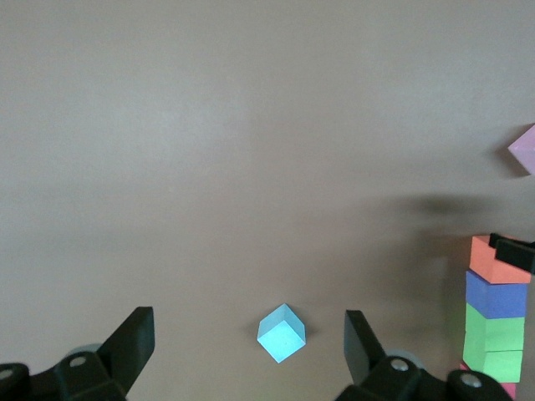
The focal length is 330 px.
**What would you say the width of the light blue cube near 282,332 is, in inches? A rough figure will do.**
3 in

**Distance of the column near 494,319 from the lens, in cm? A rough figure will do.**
53 cm

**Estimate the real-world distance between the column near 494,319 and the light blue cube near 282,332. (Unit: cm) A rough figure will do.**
35 cm

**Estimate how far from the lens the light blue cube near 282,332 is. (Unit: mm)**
548 mm

